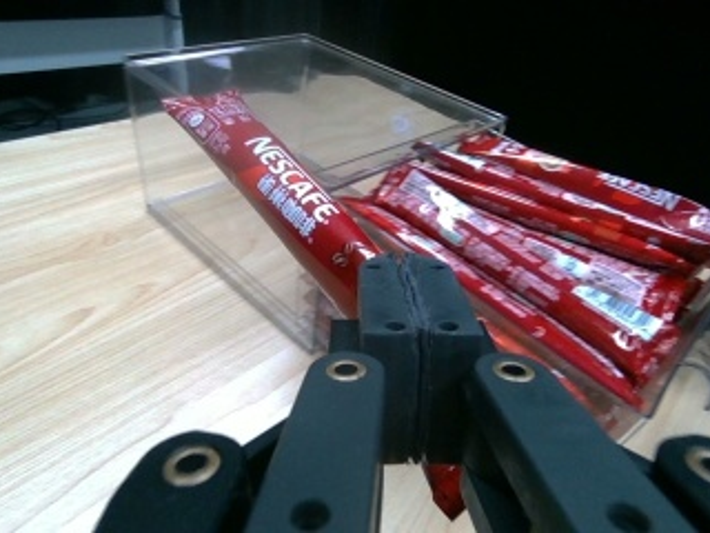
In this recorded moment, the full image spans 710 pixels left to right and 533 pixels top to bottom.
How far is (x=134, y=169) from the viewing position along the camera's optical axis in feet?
1.312

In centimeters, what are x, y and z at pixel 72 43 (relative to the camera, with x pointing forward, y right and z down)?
(156.2, -92.6, -73.1)

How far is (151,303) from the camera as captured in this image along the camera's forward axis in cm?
28.8

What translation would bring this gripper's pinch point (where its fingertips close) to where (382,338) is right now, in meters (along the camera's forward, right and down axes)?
(-0.035, -0.005, 0.004)

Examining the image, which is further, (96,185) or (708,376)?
(96,185)

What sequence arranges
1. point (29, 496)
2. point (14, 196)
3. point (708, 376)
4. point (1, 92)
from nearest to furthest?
point (29, 496) → point (708, 376) → point (14, 196) → point (1, 92)

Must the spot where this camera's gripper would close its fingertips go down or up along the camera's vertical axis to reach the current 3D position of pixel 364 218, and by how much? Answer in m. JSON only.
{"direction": "up", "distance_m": 0.029}

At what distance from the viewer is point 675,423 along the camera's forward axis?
0.889 ft

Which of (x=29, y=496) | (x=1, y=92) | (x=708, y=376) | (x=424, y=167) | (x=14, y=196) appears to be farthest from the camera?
(x=1, y=92)

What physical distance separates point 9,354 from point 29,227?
11.6 centimetres

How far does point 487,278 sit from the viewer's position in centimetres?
21.0

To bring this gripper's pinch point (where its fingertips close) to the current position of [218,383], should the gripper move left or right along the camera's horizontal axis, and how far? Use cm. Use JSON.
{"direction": "left", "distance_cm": 8.0}

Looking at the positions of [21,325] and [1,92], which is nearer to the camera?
[21,325]

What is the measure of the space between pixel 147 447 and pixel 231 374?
0.177 feet

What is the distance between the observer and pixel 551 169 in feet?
0.847

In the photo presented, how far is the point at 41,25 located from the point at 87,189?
61.20 inches

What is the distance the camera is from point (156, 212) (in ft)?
1.142

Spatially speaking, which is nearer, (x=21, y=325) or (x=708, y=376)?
(x=21, y=325)

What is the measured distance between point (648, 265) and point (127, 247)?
30.5 centimetres

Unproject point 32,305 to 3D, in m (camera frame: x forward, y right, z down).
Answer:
(0.274, -0.185, 0.022)

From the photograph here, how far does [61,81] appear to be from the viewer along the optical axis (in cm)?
181.9

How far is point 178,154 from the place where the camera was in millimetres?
291

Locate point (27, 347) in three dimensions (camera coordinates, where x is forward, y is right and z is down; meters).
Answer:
(0.251, -0.172, 0.043)

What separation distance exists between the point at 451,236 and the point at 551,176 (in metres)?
0.077

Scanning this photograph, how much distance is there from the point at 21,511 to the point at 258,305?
149mm

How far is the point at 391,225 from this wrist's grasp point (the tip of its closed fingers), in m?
0.105

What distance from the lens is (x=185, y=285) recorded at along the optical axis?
0.304 metres
